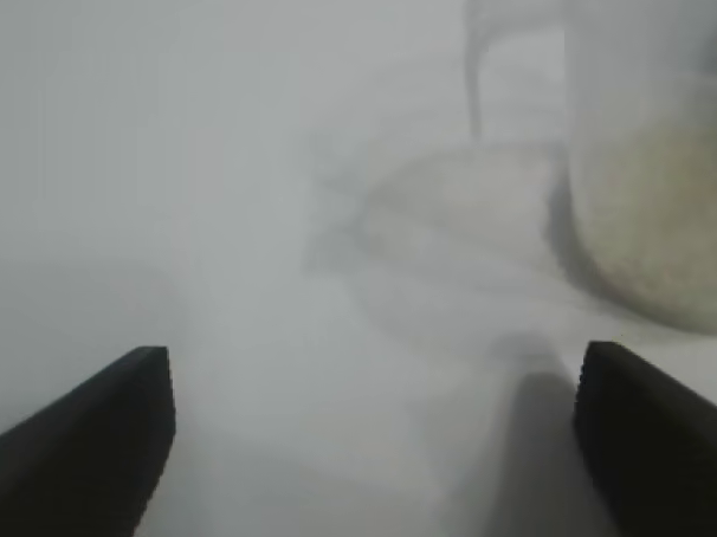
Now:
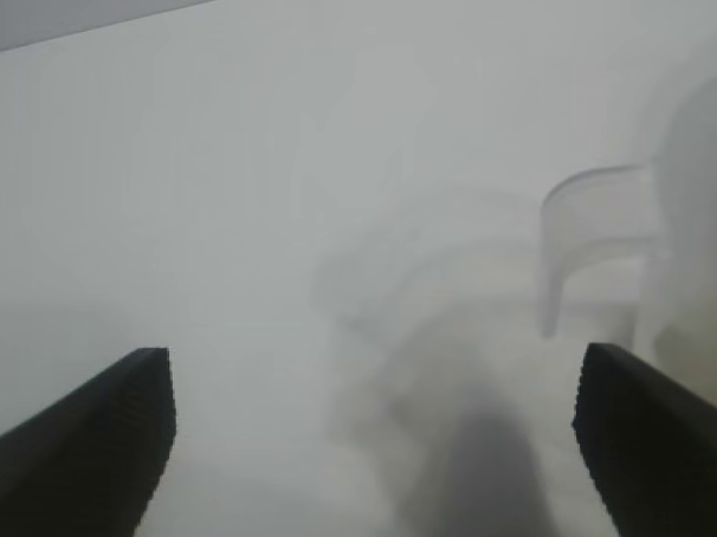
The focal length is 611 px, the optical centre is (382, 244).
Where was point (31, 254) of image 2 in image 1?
[49, 143]
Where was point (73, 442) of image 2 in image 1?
on the gripper
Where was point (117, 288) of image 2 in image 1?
[129, 165]
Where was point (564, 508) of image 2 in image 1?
[528, 313]
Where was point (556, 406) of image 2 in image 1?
[525, 233]
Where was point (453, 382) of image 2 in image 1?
[433, 221]
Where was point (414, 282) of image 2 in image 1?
[399, 140]
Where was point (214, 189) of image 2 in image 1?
[213, 74]
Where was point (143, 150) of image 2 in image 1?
[146, 44]
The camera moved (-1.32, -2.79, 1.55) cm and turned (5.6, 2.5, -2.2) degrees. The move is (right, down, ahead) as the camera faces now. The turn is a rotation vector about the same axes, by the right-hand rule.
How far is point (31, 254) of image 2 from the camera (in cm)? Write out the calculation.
Match in image 1: (49, 143)
Lens distortion: small
Corrected for the turn = (49, 143) rotated by (-5.6, -2.5, 2.2) degrees = (21, 188)
Parallax in y = 188 - 254 = -66 px
Pixels from centre = 188 - 244 = -56 px
Depth = (focal length * move down - pixels from centre * move ahead) / parallax = (611 * (-2.79) - (-56) * 1.55) / (-66) = (-1704.69 - (-86.8)) / (-66) = -1617.89 / (-66) = 24.5 cm
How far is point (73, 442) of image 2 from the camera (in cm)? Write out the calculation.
Match in image 1: it moves with the camera, so can't triangulate
Depth ≈ 8.9 cm
